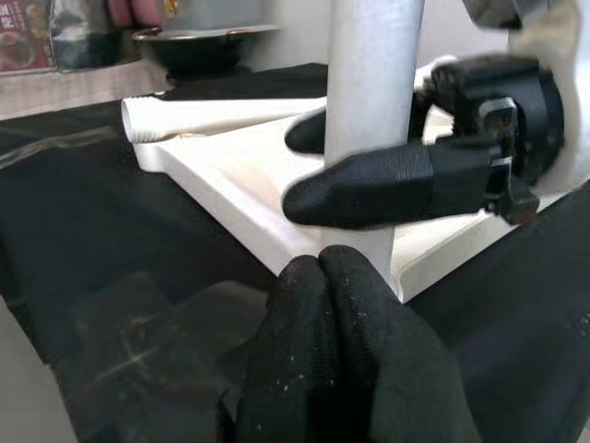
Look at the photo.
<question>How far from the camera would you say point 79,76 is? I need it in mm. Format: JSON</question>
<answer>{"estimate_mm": 929}</answer>
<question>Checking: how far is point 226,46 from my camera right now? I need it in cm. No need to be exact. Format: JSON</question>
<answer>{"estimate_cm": 89}</answer>
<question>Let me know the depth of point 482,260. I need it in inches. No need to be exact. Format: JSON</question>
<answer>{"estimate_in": 10}</answer>
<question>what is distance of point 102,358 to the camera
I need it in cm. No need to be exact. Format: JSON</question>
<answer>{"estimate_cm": 19}</answer>
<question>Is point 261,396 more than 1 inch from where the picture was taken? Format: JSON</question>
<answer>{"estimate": true}</answer>
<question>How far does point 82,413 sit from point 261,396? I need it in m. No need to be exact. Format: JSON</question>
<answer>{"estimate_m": 0.16}</answer>
